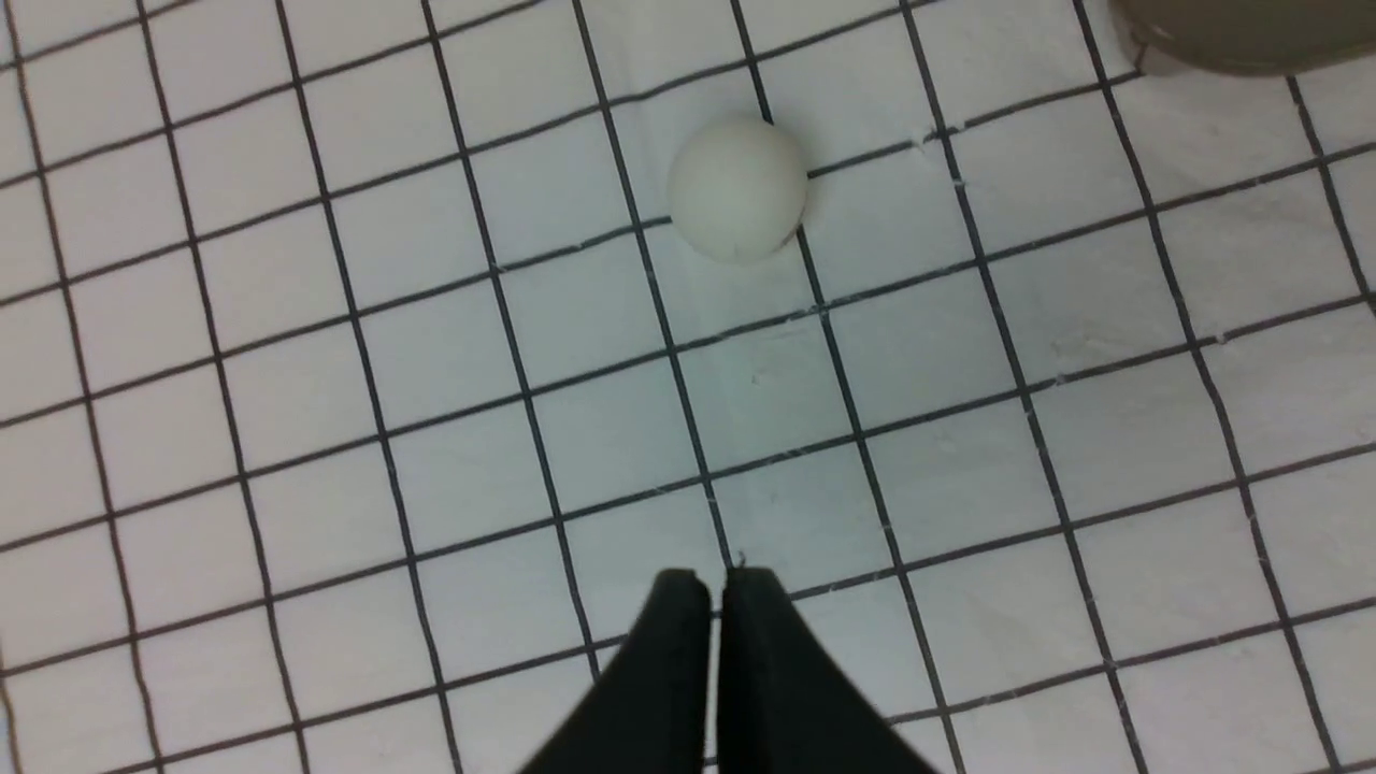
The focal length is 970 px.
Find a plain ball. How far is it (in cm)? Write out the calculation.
Location: (737, 173)
Edges: (732, 262), (741, 117)
Size in the image = sqrt((741 - 732)**2 + (262 - 117)**2) = 145 px
Real size ~ 4.0 cm
Distance from the camera = focal length * real size / size in the image = 970 * 4.0 / 145 = 26.8 cm
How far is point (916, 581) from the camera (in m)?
0.278
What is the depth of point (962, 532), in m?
0.277
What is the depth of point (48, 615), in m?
0.313
